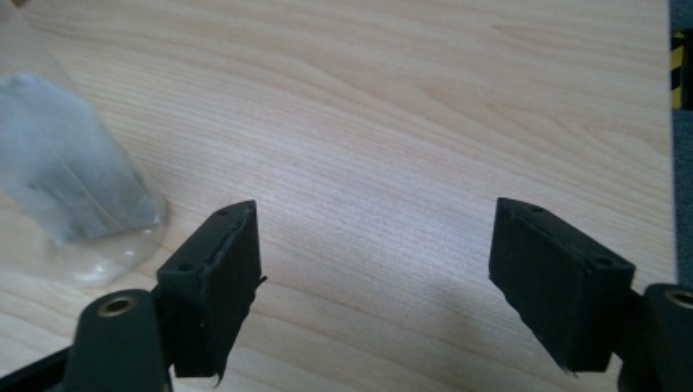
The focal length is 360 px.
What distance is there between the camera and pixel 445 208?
0.447ft

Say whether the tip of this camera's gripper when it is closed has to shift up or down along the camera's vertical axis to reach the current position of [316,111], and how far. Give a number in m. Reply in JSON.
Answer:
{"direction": "up", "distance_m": 0.045}

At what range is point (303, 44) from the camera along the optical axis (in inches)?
7.34

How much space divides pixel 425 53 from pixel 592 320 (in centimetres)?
14.7

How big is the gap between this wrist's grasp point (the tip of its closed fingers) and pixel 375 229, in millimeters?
23

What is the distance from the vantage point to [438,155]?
0.148 meters

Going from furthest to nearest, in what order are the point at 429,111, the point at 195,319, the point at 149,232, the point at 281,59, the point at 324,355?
the point at 281,59, the point at 429,111, the point at 149,232, the point at 324,355, the point at 195,319

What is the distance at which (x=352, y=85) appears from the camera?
17.0 centimetres

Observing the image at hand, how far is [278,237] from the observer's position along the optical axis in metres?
0.135

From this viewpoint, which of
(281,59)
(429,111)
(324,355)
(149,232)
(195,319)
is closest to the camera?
(195,319)

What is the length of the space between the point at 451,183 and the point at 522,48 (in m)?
0.089

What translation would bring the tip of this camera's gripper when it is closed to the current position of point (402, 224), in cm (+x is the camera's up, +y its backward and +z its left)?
(-0.4, -2.2, -1.3)

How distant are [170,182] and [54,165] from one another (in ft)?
0.148

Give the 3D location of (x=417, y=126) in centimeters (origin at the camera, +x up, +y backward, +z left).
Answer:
(3.0, -15.6, -3.1)

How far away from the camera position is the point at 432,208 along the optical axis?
137 mm

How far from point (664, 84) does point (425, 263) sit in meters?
0.140

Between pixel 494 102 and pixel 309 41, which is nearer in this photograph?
pixel 494 102

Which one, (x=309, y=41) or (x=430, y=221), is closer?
(x=430, y=221)

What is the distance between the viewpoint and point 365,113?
0.529 ft

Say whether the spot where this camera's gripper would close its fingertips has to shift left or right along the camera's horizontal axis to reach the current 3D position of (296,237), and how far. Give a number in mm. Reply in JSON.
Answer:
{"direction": "left", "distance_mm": 27}

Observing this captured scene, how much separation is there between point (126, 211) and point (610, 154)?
189 millimetres

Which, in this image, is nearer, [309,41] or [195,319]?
[195,319]

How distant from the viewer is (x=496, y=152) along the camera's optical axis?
0.147 metres

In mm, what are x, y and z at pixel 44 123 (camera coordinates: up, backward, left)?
(21, -102, 87)

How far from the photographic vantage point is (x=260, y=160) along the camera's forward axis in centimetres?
15.3

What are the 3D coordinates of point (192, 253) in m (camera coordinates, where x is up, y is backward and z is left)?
(-0.012, -0.070, 0.030)

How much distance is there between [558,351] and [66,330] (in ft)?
0.493
